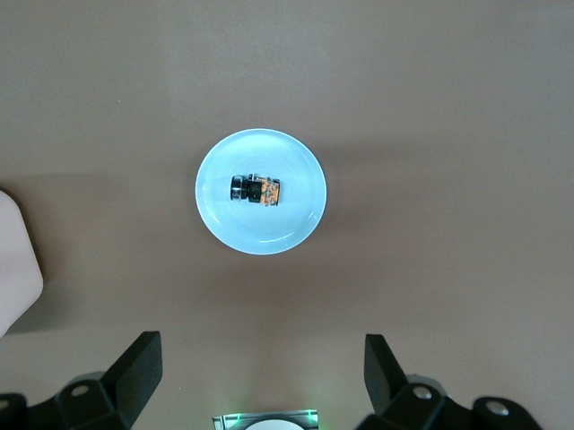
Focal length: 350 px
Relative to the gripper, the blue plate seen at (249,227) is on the left.
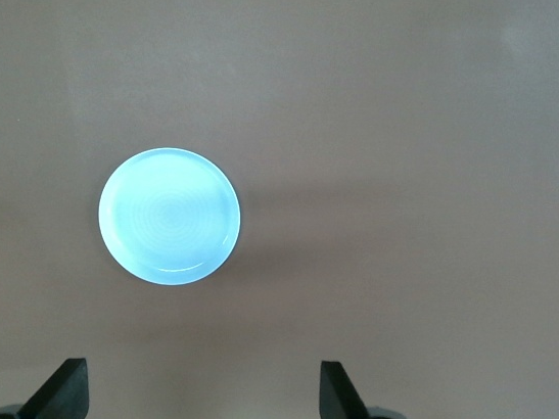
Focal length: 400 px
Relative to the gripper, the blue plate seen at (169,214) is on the left.
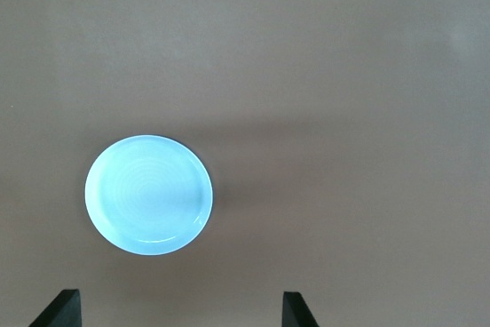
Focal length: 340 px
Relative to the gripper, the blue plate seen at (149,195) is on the left.
